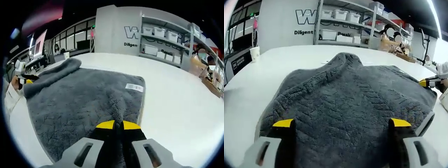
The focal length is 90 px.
The distance from the camera to the white table at x=268, y=73 is 25.0 cm.
The distance from the camera to the dark grey towel at x=348, y=102 is 17.1 cm.
The distance from the camera to the surface at x=364, y=6 is 208.0 cm.
The distance from the camera to the surface at x=314, y=79 is 19.8 cm.
The distance from the camera to the surface at x=386, y=71 is 35.3 cm.
